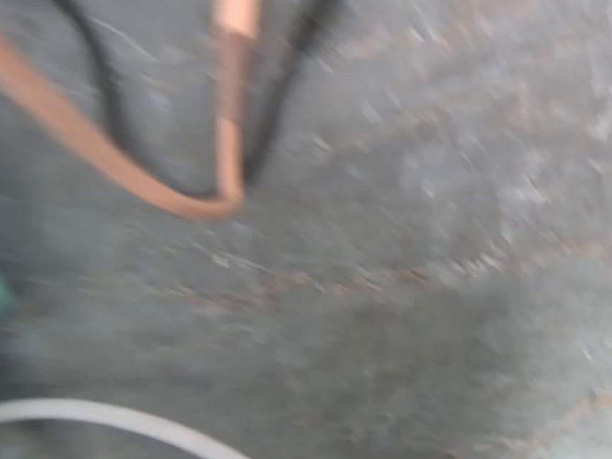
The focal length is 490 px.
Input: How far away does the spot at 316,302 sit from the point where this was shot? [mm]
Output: 133
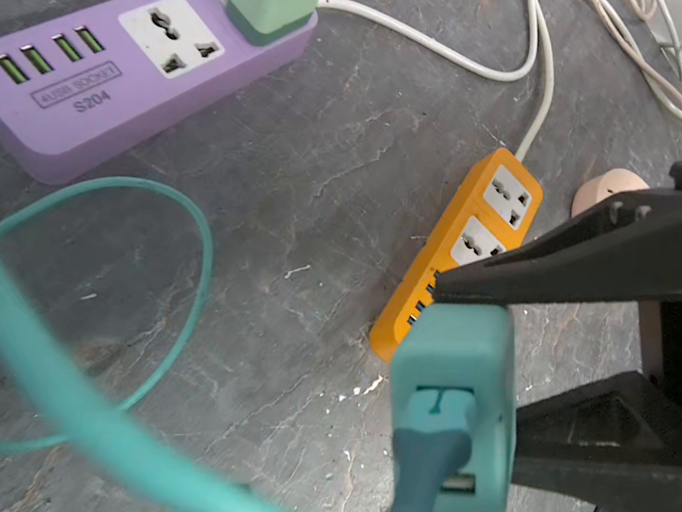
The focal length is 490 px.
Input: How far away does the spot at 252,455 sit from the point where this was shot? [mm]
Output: 260
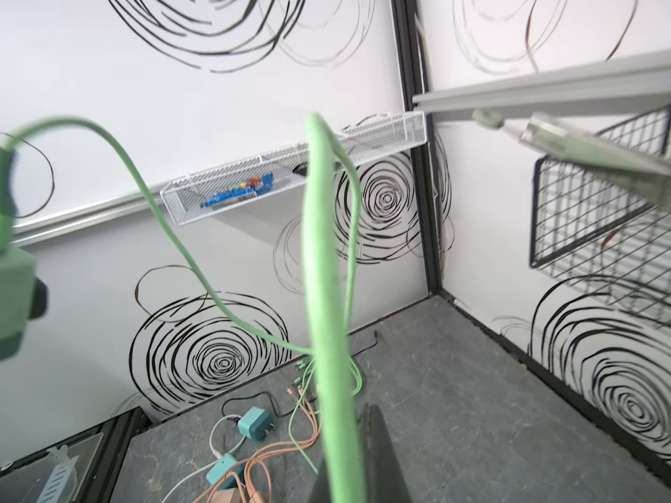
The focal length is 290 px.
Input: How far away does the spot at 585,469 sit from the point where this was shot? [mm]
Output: 346
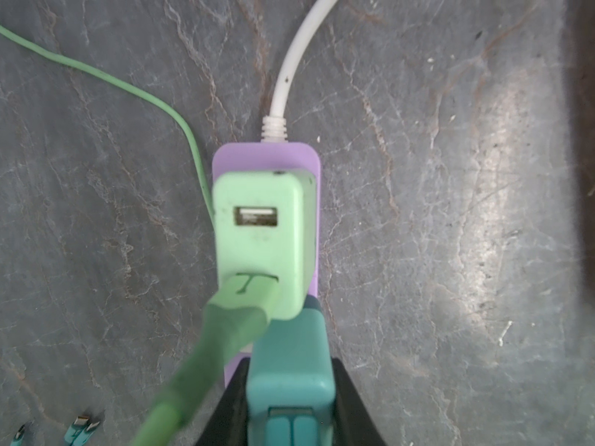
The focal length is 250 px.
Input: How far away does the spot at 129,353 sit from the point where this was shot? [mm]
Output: 173
